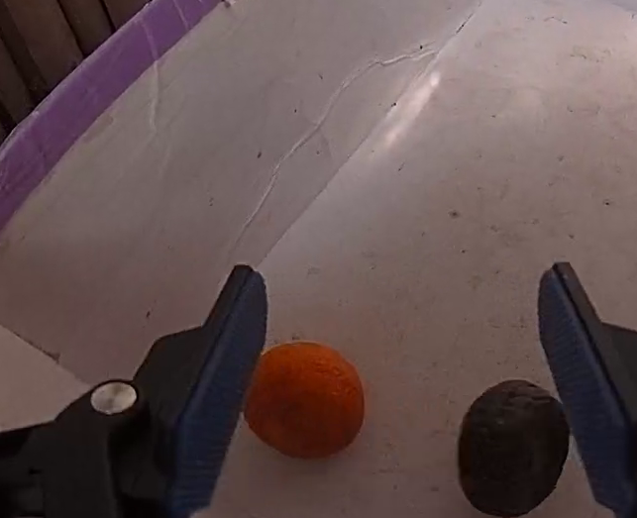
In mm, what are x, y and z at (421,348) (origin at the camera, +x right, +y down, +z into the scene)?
(35, 32, 212)

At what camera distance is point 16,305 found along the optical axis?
0.146 meters

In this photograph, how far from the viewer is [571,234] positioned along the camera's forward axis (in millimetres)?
220

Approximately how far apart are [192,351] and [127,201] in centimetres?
8.9

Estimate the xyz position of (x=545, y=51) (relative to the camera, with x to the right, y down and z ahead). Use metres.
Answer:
(0.109, -0.098, 0.266)

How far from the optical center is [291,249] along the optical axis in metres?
0.241

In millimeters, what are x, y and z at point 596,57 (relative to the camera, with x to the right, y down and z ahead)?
(132, -93, 257)

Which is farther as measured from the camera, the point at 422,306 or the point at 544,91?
the point at 544,91

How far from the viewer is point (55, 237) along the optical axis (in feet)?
0.495

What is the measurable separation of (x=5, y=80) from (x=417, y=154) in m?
0.640

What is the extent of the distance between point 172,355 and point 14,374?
0.067 metres

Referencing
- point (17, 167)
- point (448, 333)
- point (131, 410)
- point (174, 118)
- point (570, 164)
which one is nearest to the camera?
point (131, 410)

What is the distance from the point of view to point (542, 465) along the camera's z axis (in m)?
0.143

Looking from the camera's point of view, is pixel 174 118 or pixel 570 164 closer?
pixel 174 118

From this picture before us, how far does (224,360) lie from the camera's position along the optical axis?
0.097m

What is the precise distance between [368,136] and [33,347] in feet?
0.540

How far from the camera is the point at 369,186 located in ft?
0.815

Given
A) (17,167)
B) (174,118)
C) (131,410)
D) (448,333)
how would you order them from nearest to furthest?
(131,410)
(17,167)
(174,118)
(448,333)

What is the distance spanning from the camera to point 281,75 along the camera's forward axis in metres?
0.203

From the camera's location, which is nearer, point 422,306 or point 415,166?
point 422,306

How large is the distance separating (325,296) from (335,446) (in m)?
0.062

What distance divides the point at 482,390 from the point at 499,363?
11 millimetres

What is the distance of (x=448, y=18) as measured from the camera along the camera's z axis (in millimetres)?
271
